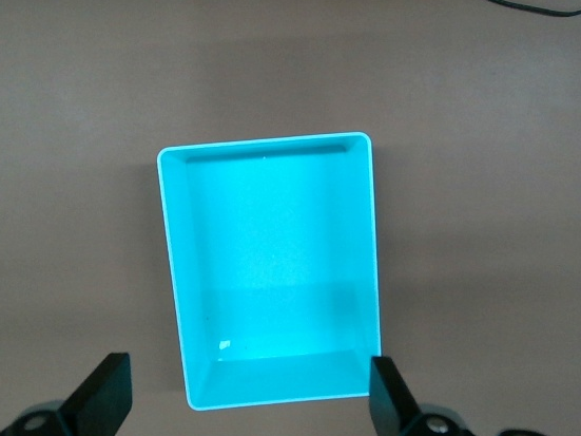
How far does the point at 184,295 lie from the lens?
1.618 ft

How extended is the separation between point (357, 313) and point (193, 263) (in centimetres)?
23.5

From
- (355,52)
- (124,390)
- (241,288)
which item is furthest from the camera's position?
(241,288)

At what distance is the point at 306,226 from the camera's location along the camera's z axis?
22.37 inches

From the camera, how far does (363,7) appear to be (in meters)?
0.532

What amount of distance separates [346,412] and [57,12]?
2.244ft

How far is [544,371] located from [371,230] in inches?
15.07

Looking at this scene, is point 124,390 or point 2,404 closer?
point 124,390

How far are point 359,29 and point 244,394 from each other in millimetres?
494

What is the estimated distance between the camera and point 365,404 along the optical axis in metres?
0.608

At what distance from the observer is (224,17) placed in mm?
527

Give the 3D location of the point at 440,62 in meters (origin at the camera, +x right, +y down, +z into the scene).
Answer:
(0.200, -0.207, 0.545)

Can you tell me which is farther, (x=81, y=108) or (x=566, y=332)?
(x=566, y=332)

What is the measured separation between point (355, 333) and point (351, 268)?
9.4cm

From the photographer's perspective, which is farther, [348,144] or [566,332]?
[566,332]

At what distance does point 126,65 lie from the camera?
0.530 m

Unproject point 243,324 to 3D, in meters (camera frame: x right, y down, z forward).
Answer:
(-0.068, 0.153, 0.584)

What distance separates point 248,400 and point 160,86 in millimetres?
419

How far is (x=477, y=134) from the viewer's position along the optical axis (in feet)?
1.839

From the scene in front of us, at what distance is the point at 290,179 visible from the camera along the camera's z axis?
22.03 inches

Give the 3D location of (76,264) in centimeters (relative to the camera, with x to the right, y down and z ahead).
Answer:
(-30.1, 6.5, 56.4)

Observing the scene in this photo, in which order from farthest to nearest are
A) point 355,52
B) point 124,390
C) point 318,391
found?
point 355,52 > point 318,391 > point 124,390

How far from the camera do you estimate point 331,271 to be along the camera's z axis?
1.896 feet
